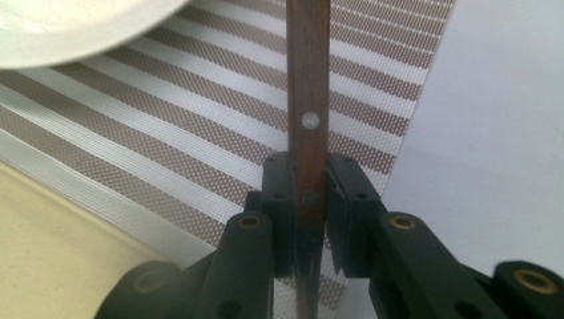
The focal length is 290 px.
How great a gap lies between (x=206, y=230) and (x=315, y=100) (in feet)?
0.289

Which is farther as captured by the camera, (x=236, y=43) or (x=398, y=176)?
(x=236, y=43)

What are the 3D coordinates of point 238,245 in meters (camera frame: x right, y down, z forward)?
(-0.009, 0.018, 0.060)

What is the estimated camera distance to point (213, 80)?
166 mm

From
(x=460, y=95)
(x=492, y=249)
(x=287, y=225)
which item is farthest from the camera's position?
(x=460, y=95)

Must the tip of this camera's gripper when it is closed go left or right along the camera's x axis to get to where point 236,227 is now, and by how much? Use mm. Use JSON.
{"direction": "left", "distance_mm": 19}

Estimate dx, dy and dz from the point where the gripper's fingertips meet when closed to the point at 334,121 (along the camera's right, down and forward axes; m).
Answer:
(0.019, -0.026, 0.041)

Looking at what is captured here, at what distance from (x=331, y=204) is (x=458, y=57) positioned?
13.7 cm

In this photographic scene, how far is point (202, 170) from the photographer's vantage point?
5.85 inches

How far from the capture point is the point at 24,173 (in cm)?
15.1

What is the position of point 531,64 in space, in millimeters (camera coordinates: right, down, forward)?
(138, -52, 159)

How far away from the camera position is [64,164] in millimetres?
154

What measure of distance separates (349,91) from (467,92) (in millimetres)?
63

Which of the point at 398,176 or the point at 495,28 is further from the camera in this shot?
the point at 495,28

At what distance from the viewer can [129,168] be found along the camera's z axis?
0.497 ft

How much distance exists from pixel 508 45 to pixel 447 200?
0.332 feet

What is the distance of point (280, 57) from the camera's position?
6.65 inches

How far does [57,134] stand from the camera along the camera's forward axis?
160 millimetres

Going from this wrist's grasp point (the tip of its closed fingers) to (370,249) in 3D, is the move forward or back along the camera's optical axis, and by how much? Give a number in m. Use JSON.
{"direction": "back", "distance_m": 0.041}

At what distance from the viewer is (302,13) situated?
0.270 feet

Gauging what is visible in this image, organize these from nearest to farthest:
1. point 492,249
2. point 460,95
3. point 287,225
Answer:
point 287,225
point 492,249
point 460,95

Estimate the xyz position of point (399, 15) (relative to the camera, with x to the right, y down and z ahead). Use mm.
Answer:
(72, -88, 175)

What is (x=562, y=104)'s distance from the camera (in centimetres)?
15.0

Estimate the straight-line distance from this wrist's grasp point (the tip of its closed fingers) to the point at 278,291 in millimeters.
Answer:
46

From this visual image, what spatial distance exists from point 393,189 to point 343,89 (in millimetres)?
60

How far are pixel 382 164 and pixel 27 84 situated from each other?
21.0cm
